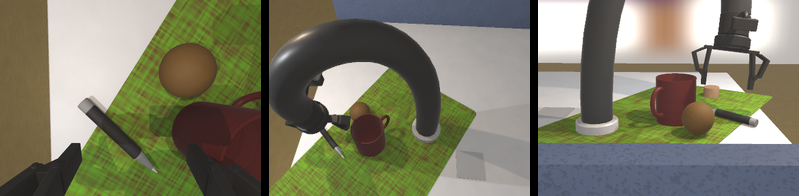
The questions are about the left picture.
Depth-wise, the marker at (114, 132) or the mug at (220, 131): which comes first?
The mug

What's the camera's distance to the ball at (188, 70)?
14.6 centimeters

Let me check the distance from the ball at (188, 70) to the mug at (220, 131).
6.5 centimeters

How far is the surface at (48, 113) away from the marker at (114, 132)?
73.1 centimeters

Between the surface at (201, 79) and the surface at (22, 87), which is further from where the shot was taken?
The surface at (22, 87)

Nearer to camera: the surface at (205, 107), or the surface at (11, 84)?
The surface at (205, 107)

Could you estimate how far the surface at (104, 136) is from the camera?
20.7 centimeters

